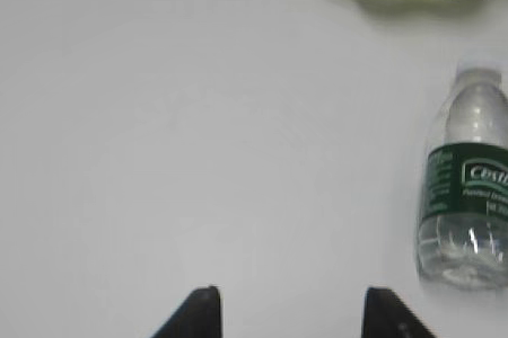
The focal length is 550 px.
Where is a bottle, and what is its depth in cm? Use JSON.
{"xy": [471, 236], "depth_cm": 31.1}
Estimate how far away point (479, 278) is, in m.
0.330
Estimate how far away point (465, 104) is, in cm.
36.2
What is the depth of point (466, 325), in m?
0.340
